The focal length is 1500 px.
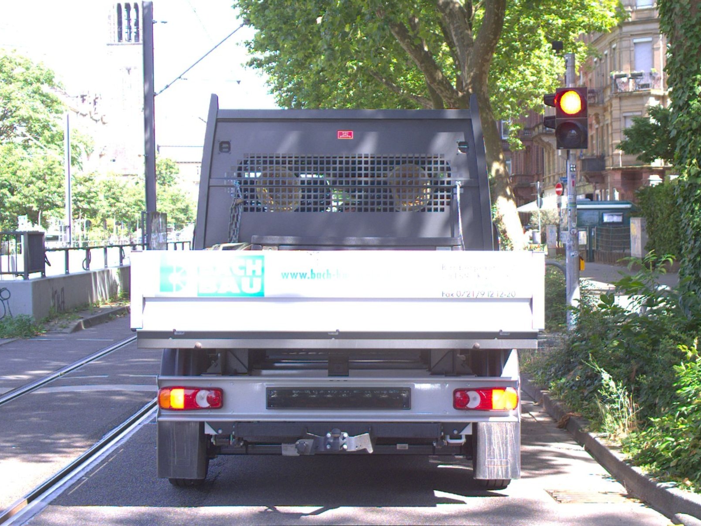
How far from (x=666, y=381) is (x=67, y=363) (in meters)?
8.41

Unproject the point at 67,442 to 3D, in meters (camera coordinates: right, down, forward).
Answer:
(-2.00, 1.26, 10.64)

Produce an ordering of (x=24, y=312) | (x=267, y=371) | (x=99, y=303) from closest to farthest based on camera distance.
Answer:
(x=267, y=371)
(x=24, y=312)
(x=99, y=303)

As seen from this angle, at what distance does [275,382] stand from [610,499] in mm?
2048

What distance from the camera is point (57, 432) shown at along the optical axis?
36.7 feet

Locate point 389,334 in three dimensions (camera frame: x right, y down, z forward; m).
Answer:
(0.19, 0.36, 7.49)

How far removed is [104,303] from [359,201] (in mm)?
17603

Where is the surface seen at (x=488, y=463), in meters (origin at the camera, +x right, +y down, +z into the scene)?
(0.76, 1.09, 8.25)

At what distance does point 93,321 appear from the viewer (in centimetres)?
2312

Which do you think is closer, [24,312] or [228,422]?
[228,422]

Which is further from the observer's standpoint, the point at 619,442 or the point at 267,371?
the point at 619,442

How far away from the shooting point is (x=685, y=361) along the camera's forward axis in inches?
416

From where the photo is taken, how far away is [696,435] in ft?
28.4

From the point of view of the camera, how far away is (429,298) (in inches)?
295

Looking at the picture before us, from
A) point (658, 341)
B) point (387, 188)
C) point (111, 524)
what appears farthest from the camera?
point (658, 341)

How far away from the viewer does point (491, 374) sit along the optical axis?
8.21 m

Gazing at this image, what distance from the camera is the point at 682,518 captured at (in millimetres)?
7778

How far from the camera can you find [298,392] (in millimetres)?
7893

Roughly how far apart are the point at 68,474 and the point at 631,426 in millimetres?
3684

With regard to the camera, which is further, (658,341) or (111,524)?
(658,341)

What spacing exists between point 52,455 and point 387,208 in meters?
2.78

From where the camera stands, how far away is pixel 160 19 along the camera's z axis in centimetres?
3673

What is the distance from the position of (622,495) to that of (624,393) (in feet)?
4.54
